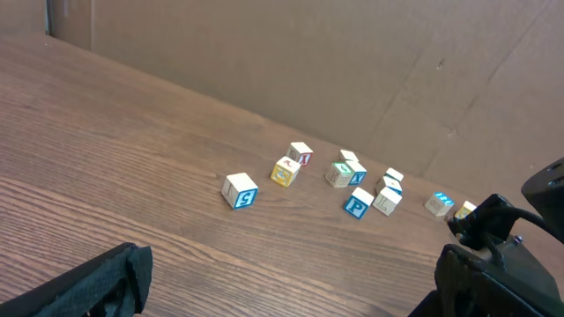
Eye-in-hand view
### How far should the jaws open to grab the pale wooden cube located at (240,189)? Measure in centimetres. No need to be exact.
4 cm

### How far is the pale wooden cube located at (240,189) from me, looking through this camera? Measure in centimetres. No need to be exact.
34 cm

